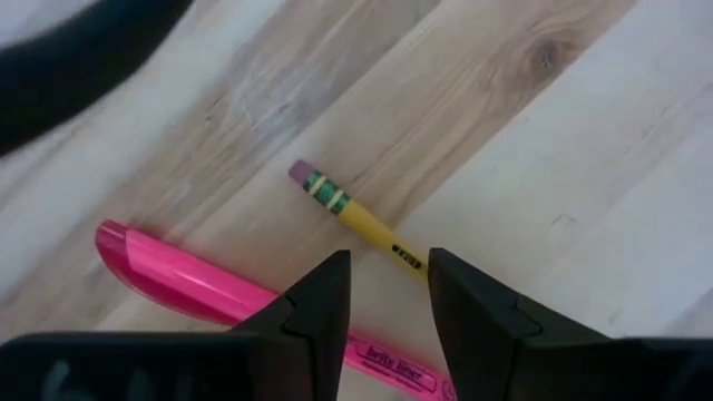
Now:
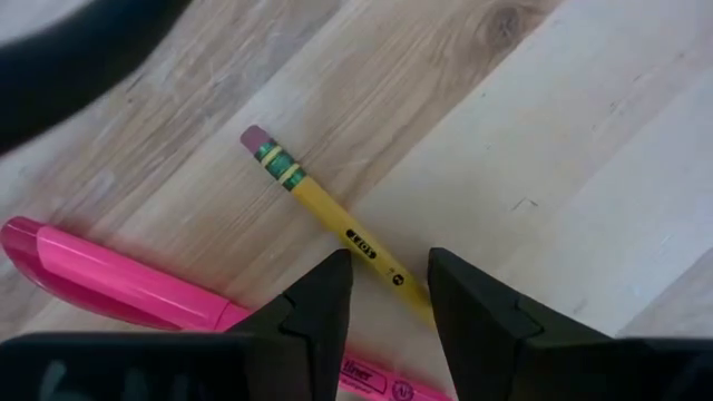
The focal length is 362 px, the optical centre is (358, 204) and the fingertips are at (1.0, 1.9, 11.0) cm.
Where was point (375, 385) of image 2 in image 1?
[426, 385]
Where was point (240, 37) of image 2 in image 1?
[309, 64]
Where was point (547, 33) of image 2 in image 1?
[584, 66]
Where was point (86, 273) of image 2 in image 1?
[163, 272]
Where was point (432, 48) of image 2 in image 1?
[482, 76]
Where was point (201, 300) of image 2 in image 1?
[263, 299]
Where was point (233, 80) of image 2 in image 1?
[300, 103]
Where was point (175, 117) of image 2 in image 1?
[247, 133]
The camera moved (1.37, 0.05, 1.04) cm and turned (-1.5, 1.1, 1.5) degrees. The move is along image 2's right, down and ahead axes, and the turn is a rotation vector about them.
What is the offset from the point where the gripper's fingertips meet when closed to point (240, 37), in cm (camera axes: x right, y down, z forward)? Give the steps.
In image 1: (309, 64)
Lens distortion: small
Corrected for the turn = (309, 64) rotated by (1.5, -1.1, -1.5) degrees = (298, 54)
Parallax in x = 298 − 240 = 58 px
Pixels from centre = 298 − 358 = -60 px
Depth = (focal length × move right − pixels from centre × move ahead) / parallax = (362 × 1.37 − (-60) × 1.04) / 58 = (495.94 − (-62.4)) / 58 = 558.34 / 58 = 9.6 cm
Right of the camera = (x − centre x) × depth / focal length = (240 − 358) × 9.6 / 362 = -3.1 cm
Down from the camera = (y − centre y) × depth / focal length = (37 − 204) × 9.6 / 362 = -4.4 cm
From the fingertips = (right, down, depth) − fingertips = (-3.1, -4.4, 9.6) − (1.0, 1.9, 11.0) = (-4.1, -6.3, -1.4) cm
Between the fingers? no
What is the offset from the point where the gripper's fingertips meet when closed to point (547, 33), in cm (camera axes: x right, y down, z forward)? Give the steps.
In image 1: (584, 66)
Lens distortion: small
Corrected for the turn = (584, 66) rotated by (1.5, -1.1, -1.5) degrees = (573, 51)
Parallax in x = 573 − 547 = 26 px
Pixels from centre = 573 − 358 = 215 px
Depth = (focal length × move right − pixels from centre × move ahead) / parallax = (362 × 1.37 − 215 × 1.04) / 26 = (495.94 − 223.6) / 26 = 272.34 / 26 = 10.5 cm
Right of the camera = (x − centre x) × depth / focal length = (547 − 358) × 10.5 / 362 = 5.5 cm
Down from the camera = (y − centre y) × depth / focal length = (33 − 204) × 10.5 / 362 = -5.0 cm
From the fingertips = (right, down, depth) − fingertips = (5.5, -5.0, 10.5) − (1.0, 1.9, 11.0) = (4.5, -6.9, -0.5) cm
Between the fingers? no
